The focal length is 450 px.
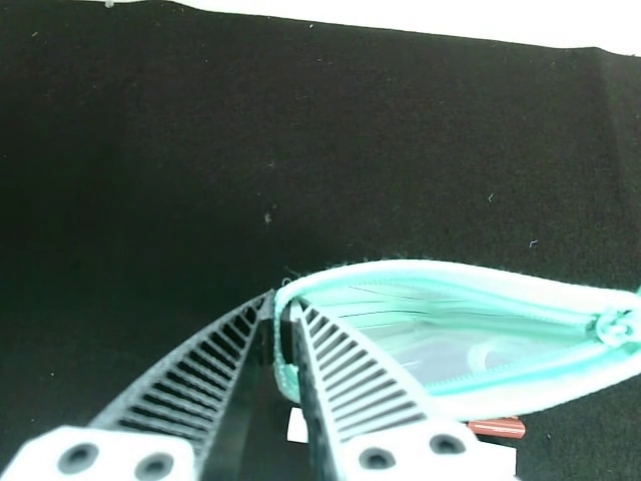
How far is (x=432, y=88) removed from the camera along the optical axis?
0.329 metres

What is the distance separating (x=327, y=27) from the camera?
0.331m

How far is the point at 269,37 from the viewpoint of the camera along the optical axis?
1.068 ft

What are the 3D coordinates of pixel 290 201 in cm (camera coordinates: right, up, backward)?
(-1.3, 2.2, -30.5)

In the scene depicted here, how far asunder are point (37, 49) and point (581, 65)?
0.393 m

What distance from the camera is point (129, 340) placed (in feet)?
0.937

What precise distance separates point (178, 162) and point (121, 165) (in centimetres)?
3.7

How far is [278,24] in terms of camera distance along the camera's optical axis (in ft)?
1.078

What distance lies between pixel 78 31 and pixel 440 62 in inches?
10.06

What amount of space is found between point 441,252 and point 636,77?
213 mm

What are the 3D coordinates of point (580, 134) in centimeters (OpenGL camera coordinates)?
(19.9, 7.3, -33.6)

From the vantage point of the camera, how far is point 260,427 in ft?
0.938

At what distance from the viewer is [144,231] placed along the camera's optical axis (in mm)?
294

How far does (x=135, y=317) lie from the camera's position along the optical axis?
0.944ft

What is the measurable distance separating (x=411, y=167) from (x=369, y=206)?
1.64 inches

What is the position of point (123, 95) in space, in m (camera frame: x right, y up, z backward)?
(-0.125, 0.093, -0.308)

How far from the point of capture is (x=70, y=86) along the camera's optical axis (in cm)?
30.7

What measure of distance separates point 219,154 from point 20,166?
129 millimetres
